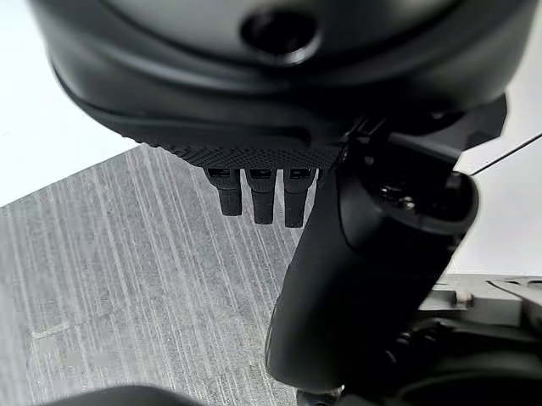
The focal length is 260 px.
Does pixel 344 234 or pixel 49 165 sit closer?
pixel 344 234

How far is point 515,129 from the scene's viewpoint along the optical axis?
25.5 centimetres

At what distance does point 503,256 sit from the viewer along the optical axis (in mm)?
332

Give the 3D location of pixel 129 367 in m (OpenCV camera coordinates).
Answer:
(-0.346, 0.403, 0.627)

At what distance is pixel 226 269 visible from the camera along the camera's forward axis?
61.9cm

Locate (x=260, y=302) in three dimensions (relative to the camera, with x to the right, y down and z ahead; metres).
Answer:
(-0.024, 0.235, 0.598)

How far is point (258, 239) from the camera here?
0.62 meters

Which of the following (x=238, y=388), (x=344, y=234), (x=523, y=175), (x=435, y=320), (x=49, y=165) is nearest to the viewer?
(x=344, y=234)

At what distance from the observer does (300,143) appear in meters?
0.07

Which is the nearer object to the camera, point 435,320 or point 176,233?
point 435,320

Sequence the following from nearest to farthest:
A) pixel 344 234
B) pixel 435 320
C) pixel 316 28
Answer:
pixel 316 28
pixel 344 234
pixel 435 320

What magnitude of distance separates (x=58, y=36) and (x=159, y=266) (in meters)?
0.67

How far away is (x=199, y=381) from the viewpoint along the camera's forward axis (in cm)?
59.8

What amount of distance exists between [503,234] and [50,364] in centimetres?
101.0

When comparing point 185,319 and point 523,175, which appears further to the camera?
point 185,319

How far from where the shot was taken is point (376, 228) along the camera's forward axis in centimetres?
6.2

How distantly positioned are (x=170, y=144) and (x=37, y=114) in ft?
2.35

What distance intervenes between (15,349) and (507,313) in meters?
1.04

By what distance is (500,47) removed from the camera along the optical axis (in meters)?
0.06

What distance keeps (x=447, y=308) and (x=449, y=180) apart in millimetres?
68

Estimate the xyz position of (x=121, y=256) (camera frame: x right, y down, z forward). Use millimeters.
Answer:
(-379, 137, 667)

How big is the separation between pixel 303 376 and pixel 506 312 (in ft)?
0.27

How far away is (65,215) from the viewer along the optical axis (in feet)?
2.33
